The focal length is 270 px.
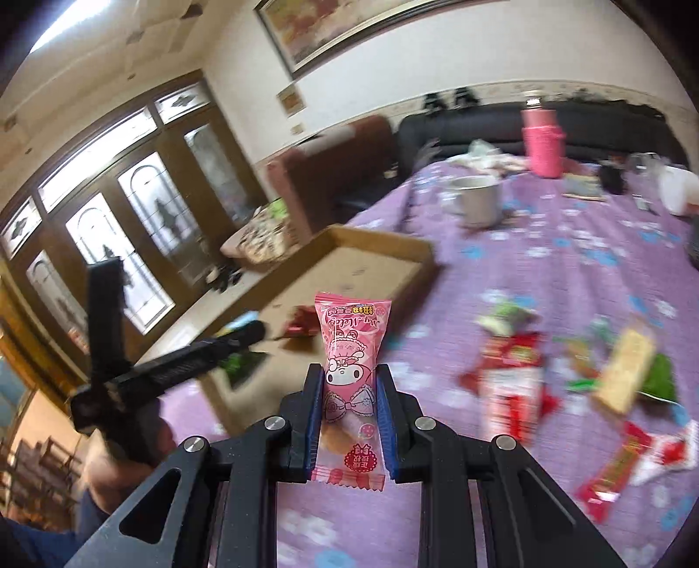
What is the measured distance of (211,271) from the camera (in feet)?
9.623

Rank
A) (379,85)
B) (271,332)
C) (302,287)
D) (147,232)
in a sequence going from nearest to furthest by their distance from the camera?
(271,332)
(302,287)
(379,85)
(147,232)

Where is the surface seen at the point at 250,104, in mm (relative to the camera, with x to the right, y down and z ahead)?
(-1070, -2222, 2276)

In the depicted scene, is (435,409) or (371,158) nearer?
(435,409)

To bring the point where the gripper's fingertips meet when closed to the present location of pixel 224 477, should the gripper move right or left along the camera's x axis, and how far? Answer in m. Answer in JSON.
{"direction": "left", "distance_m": 0.038}

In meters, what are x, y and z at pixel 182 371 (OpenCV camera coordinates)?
(-0.102, 0.043, 0.141)

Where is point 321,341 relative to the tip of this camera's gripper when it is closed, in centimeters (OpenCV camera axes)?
(-2.7, 0.8, 16.8)

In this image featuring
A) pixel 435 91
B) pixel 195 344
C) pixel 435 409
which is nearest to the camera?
pixel 195 344

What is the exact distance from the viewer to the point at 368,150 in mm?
1559

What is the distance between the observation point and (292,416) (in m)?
0.086

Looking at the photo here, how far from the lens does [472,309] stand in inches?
10.05

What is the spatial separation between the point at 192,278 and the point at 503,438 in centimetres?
329.8

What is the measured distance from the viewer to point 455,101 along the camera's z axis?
3.821 ft

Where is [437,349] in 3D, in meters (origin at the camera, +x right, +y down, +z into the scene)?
(0.086, 0.045, 0.239)

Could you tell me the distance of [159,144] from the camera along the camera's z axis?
2.098 metres

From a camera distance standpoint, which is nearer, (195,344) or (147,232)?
(195,344)

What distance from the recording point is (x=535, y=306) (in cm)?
22.1

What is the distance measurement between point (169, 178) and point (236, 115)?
3.703ft

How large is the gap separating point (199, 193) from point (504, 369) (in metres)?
3.357

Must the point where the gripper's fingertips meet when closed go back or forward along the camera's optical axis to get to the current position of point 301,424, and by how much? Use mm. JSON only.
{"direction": "back", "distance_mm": 48}

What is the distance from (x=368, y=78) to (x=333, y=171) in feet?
3.032

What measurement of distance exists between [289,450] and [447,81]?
1932mm

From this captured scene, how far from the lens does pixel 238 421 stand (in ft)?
0.818

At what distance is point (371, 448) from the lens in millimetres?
97

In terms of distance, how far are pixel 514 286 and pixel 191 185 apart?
10.858 feet

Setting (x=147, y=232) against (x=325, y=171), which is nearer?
(x=325, y=171)

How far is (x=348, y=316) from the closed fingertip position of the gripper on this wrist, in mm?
29
